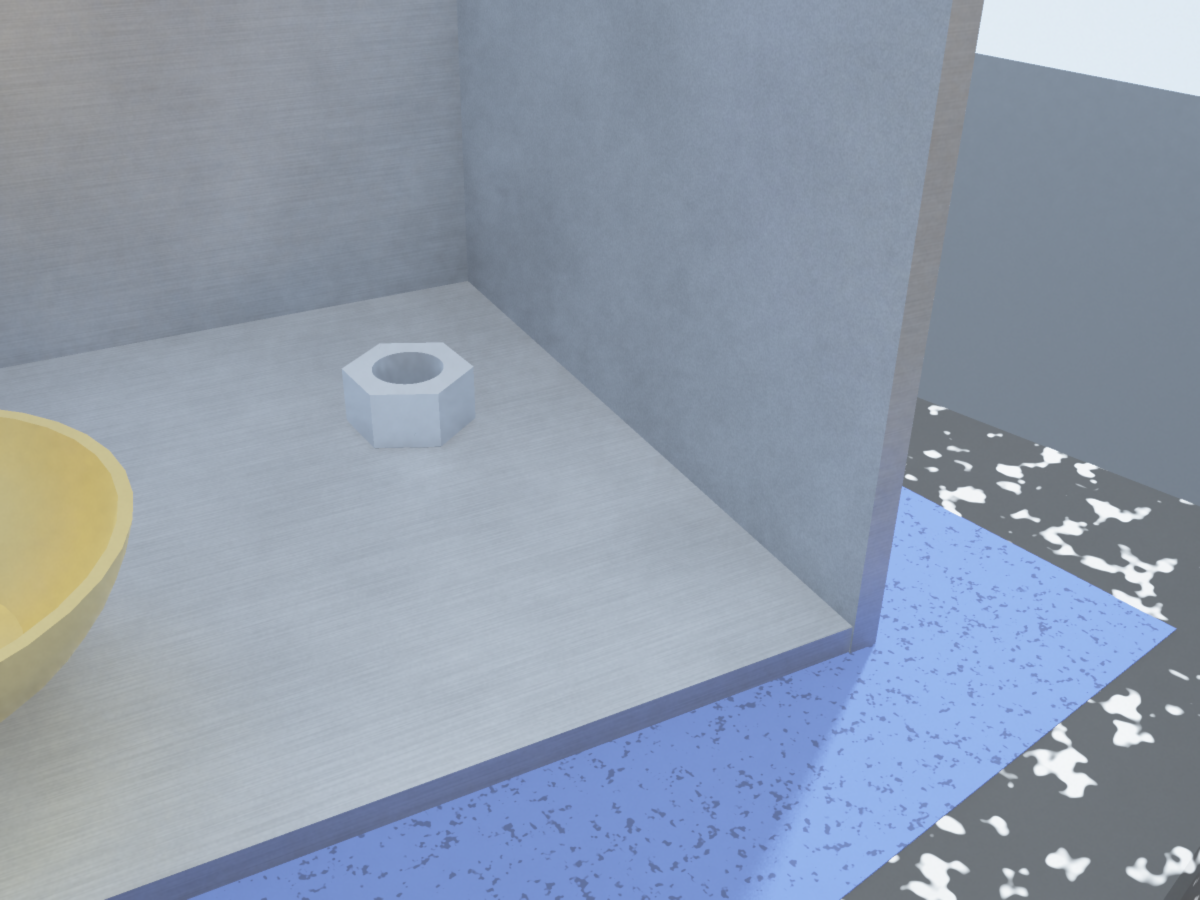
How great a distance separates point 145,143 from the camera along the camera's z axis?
0.371 m

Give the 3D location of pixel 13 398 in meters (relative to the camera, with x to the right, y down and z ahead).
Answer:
(-0.173, -0.015, 0.365)

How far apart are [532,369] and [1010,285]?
2664 millimetres

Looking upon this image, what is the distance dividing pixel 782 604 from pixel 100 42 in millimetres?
249

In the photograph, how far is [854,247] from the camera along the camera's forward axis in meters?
0.248

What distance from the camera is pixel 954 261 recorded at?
296.4cm

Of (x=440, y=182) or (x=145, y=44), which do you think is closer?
(x=145, y=44)

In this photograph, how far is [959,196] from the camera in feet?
11.063

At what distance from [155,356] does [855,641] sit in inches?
9.37

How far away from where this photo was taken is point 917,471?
353 mm

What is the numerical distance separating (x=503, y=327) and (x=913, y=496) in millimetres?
149

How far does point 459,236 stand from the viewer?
17.17 inches

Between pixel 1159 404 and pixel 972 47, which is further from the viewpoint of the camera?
pixel 1159 404

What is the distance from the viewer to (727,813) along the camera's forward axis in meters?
0.241

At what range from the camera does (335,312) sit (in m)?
0.421

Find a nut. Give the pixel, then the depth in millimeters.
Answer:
(409, 404), 337 millimeters

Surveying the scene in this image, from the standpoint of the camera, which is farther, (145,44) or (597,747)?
(145,44)

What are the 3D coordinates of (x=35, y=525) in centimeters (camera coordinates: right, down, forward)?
(-12.8, 1.7, 28.0)
